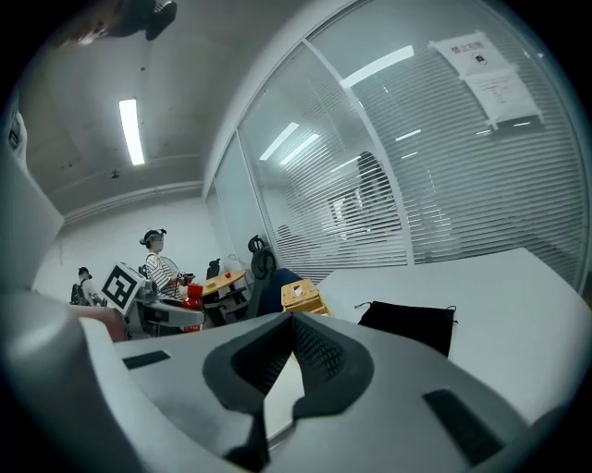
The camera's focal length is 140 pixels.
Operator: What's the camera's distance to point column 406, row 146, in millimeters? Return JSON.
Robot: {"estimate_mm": 438}
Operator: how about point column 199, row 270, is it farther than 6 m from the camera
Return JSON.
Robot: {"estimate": false}
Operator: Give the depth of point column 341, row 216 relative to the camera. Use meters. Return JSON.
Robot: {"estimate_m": 0.755}
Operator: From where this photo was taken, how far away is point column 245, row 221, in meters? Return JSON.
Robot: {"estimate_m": 1.533}
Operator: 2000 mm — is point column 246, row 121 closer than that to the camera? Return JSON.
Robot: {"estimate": true}
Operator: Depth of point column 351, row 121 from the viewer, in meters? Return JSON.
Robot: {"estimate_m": 0.553}
